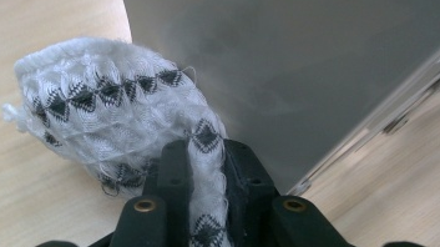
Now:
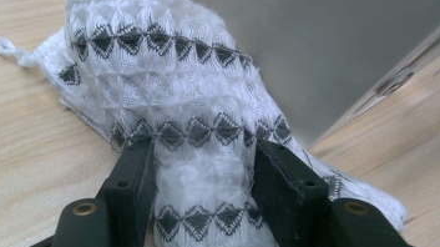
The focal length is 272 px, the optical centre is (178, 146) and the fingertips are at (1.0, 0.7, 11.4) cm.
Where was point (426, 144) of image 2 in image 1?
[362, 203]
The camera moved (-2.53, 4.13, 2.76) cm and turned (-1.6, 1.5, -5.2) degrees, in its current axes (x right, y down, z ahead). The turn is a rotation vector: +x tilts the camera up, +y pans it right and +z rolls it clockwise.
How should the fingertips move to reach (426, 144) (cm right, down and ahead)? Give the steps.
In image 1: (362, 203)
Lens distortion: small
Corrected for the turn = (362, 203) rotated by (1.6, -1.5, 5.2) degrees = (345, 210)
Shift in x = 345 - 426 = -81 px
Pixels from centre = 345 - 178 = 167 px
Depth = (focal length * move right - pixels from centre * move ahead) / shift = (272 * (-2.53) - 167 * 2.76) / (-81) = (-688.16 - 460.92) / (-81) = -1149.08 / (-81) = 14.2 cm
Right of the camera ~ 13.1 cm
Down from the camera ~ -0.1 cm
Offset = (right, down, depth) - fingertips = (13.1, -0.1, 14.2) - (1.0, 0.7, 11.4) = (12.1, -0.8, 2.8) cm
Between the fingers? no
